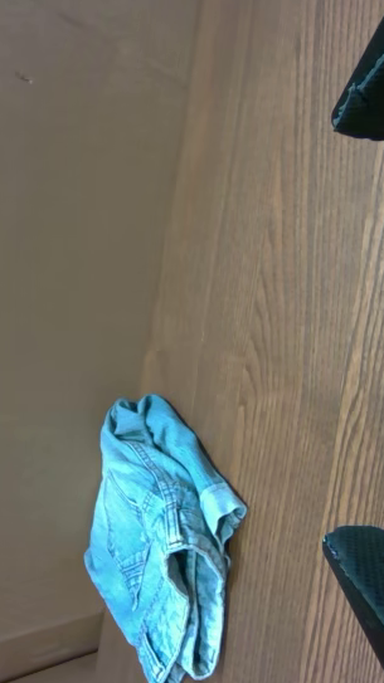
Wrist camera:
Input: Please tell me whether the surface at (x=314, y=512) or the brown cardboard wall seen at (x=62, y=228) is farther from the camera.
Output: The brown cardboard wall seen at (x=62, y=228) is more distant.
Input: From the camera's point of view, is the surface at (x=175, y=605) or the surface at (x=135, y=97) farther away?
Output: The surface at (x=135, y=97) is further away.
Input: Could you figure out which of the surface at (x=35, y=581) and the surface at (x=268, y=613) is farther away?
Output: The surface at (x=35, y=581).
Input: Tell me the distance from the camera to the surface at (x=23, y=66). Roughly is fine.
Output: 19 inches, roughly.
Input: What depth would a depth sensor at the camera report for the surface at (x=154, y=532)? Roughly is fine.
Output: Estimated at 15 inches.
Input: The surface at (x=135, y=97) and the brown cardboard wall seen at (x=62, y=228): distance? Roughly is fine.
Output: approx 9 inches
